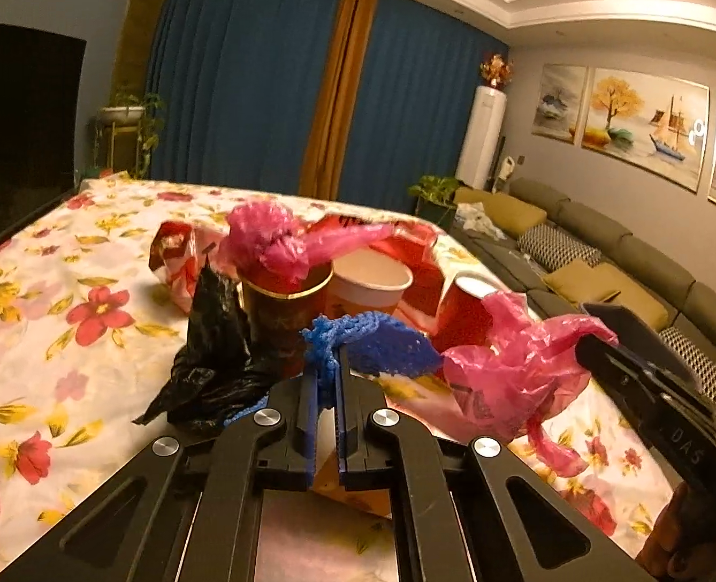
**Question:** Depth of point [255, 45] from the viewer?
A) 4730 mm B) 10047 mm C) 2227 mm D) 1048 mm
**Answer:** C

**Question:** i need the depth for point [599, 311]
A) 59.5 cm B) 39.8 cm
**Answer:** B

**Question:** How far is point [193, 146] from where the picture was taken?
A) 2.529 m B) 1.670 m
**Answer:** A

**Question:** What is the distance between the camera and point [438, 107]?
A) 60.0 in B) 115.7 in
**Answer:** B

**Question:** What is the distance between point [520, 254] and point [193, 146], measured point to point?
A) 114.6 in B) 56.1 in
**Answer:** A

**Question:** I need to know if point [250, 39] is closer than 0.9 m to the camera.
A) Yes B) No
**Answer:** B

